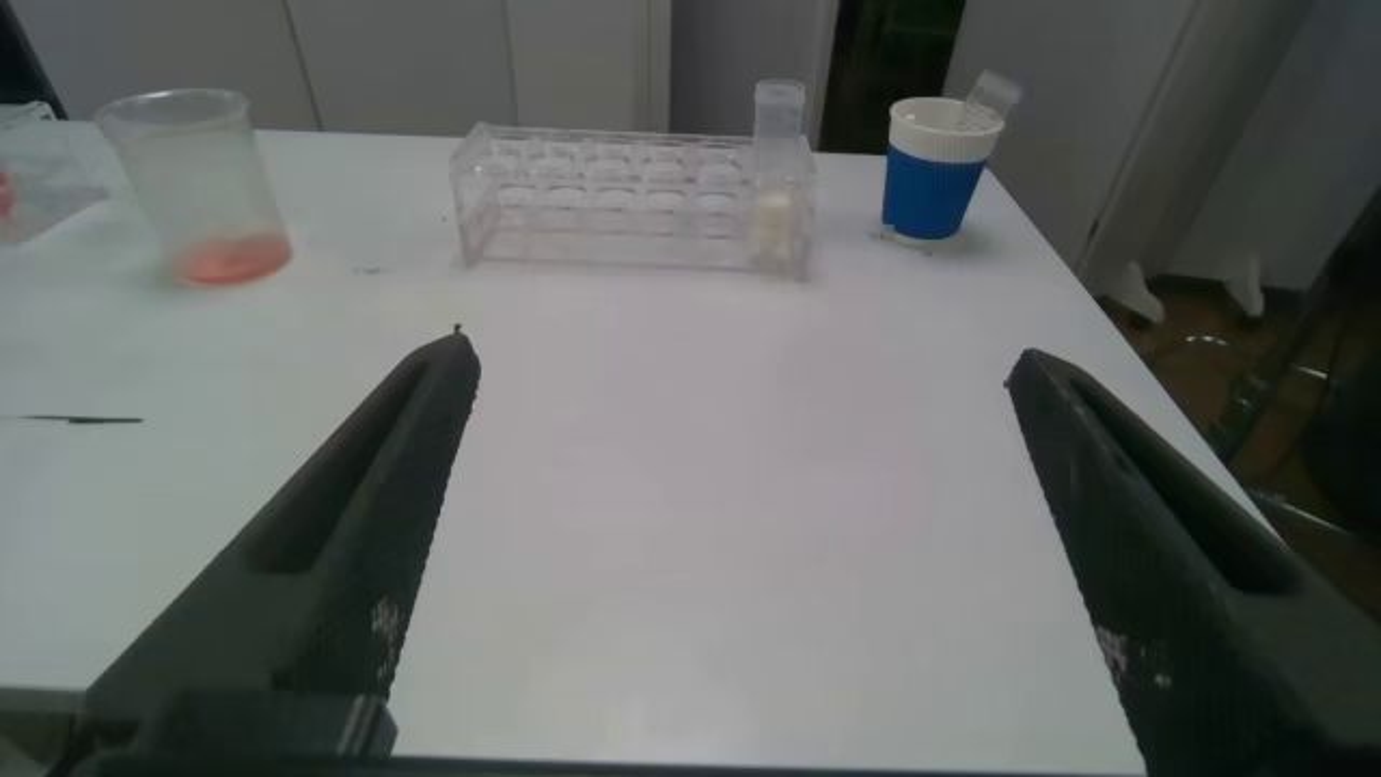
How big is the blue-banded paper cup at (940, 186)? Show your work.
Real span ≈ 10.3 cm
Endpoints: (935, 239), (949, 99)
Span in the image = sqrt((949 - 935)^2 + (239 - 99)^2) = 141 px
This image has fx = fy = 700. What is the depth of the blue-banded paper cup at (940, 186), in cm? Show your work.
Depth = focal length * real span / span in the image = 700 * 10.3 / 141 = 51.1 cm
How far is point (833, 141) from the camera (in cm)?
262.8
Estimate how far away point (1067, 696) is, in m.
0.26
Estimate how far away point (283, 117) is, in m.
1.37
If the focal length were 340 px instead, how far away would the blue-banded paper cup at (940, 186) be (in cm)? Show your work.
Depth = focal length * real span / span in the image = 340 * 10.3 / 141 = 24.8 cm
